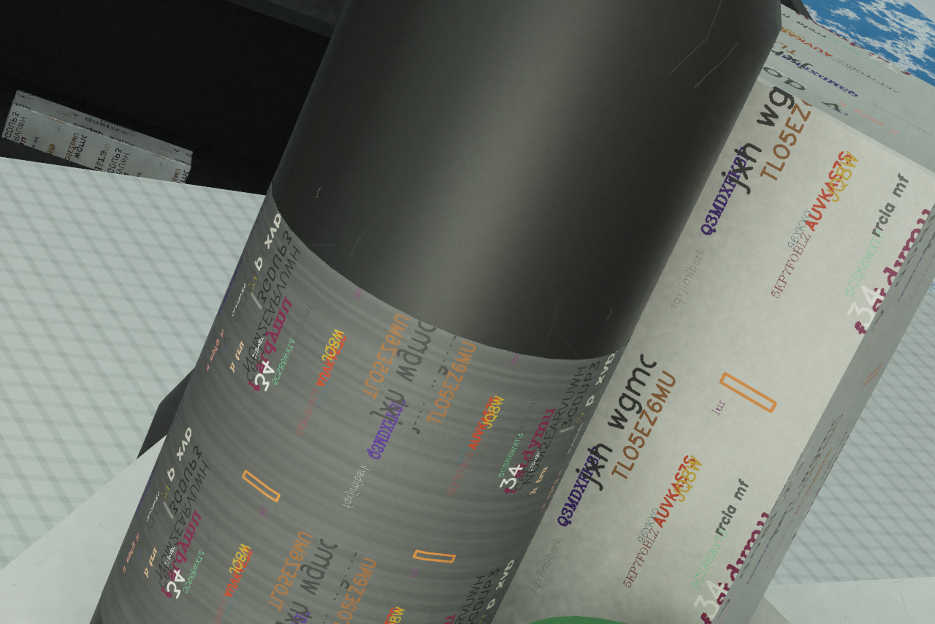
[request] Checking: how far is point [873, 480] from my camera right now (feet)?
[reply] approx. 5.4 ft
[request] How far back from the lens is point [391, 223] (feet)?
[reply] approx. 1.7 ft
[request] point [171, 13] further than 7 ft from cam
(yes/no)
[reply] yes
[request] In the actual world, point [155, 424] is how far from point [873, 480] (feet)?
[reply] approx. 2.4 ft
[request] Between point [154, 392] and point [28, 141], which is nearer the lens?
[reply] point [154, 392]
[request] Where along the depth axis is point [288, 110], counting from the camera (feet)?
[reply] approx. 9.1 ft
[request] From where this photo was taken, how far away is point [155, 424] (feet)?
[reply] approx. 3.4 ft
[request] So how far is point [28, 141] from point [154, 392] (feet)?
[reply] approx. 4.2 ft
